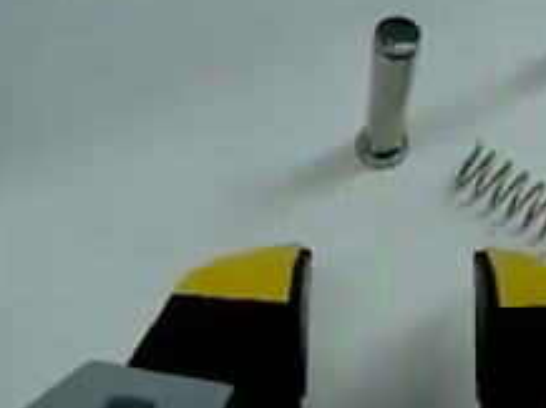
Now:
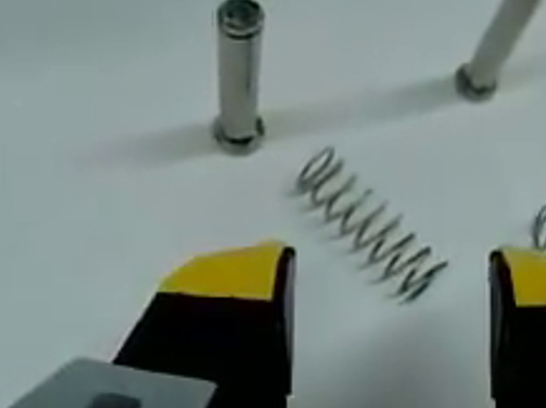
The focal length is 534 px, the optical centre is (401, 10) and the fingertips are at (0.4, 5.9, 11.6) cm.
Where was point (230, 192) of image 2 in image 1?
[391, 203]
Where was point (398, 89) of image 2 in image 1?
[513, 72]
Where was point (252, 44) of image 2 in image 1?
[410, 61]
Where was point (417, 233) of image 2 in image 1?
out of view
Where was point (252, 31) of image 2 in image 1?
[412, 49]
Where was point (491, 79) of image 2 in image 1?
out of view
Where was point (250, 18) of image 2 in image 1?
[408, 37]
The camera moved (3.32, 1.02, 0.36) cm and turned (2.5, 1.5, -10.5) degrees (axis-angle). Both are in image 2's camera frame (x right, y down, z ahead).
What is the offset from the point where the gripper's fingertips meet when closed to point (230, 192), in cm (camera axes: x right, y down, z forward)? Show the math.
Match in image 1: (391, 203)
Lens distortion: too large to triangulate
Estimated depth ≈ 15.2 cm
Right of the camera ≈ -5.3 cm
Down from the camera ≈ 5.6 cm
From the fingertips = (right, down, depth) - fingertips = (-5.3, 5.6, 15.2) - (0.4, 5.9, 11.6) = (-5.7, -0.3, 3.6) cm
Is that point where the fingertips would close? no
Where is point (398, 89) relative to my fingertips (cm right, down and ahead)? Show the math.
Match in image 1: (513, 72)
Lens distortion: small
With the camera's turn undone = (513, 72) rotated by (-2.5, -1.5, 10.5) degrees = (484, 113)
Parallax in x = 484 - 398 = 86 px
Pixels from centre = 484 - 401 = 83 px
Depth = (focal length · move right - pixels from centre · move ahead) / parallax = (534 · 3.32 - 83 · 0.36) / 86 = (1772.88 - 29.88) / 86 = 1743 / 86 = 20.3 cm
Right of the camera = (x - centre x) · depth / focal length = (398 - 401) · 20.3 / 534 = -0.1 cm
Down from the camera = (y - centre y) · depth / focal length = (89 - 10) · 20.3 / 534 = 3.0 cm
From the fingertips = (right, down, depth) - fingertips = (-0.1, 3.0, 20.3) - (0.4, 5.9, 11.6) = (-0.5, -2.9, 8.7) cm
Is that point where the fingertips would close? no
